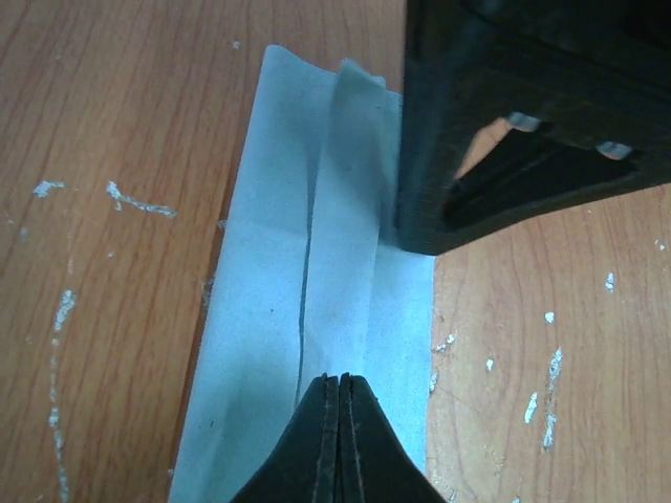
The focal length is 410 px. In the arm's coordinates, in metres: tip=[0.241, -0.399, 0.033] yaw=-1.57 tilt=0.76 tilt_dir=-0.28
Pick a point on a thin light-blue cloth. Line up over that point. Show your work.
Thin light-blue cloth: pixel (318, 296)
Going straight down, the gripper lands at: (337, 402)
Gap right in the picture ≈ 0.000 m
Gap up in the picture ≈ 0.029 m
Picture right, in the arm's axes = (cos(yaw), sin(yaw)) = (cos(-1.57), sin(-1.57)) = (0.001, -1.000)
Picture up, in the arm's axes = (-sin(yaw), cos(yaw)) = (1.000, 0.001)
Move = gap right * picture right + gap up * picture up = 0.000 * (0.001, -1.000) + 0.029 * (1.000, 0.001) = (0.029, 0.000) m
Target = tip + move = (0.241, -0.399) + (0.029, 0.000) = (0.270, -0.399) m
Length of the move = sqrt(0.029^2 + 0.000^2) = 0.029 m
Lined up already (within 0.02 m)? 0.029 >= 0.02, so no
